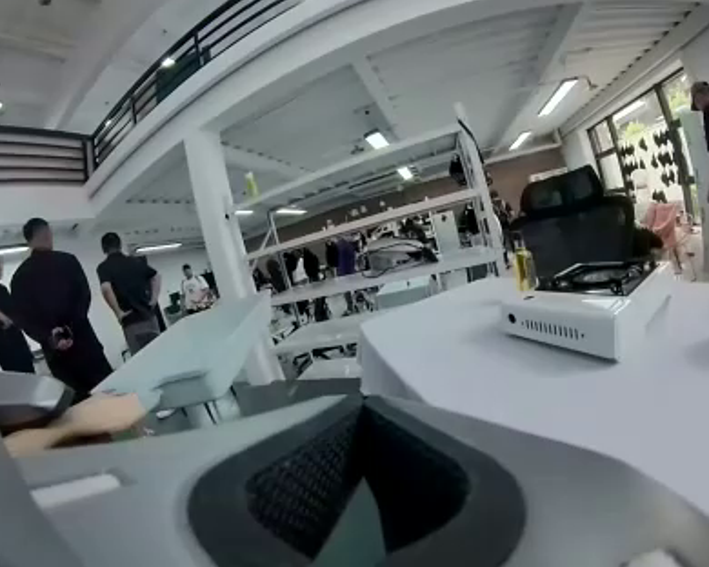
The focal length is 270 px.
(1) Which sits closer to the camera, the spot at pixel (608, 228) or the spot at pixel (564, 168), in this frame?
Solution: The spot at pixel (608, 228).
(2) Give the 3D distance separating the spot at pixel (279, 393) and the spot at pixel (513, 62). (in m)
Solution: Approx. 4.02 meters.
(3) Range to the spot at pixel (395, 300)? (in m)
Solution: Approx. 2.92 meters.
